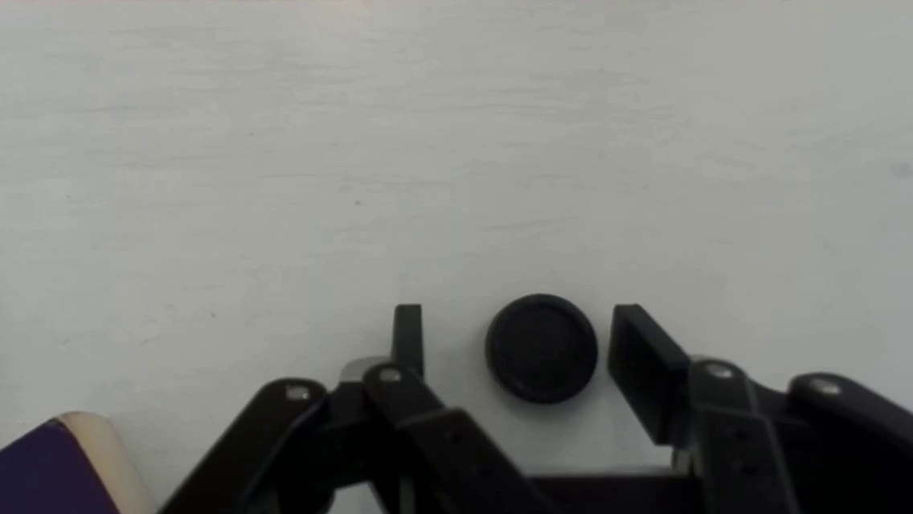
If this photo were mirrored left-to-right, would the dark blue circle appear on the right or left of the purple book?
left
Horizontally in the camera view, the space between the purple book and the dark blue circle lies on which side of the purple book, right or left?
right
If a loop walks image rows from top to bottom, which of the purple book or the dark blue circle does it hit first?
the dark blue circle
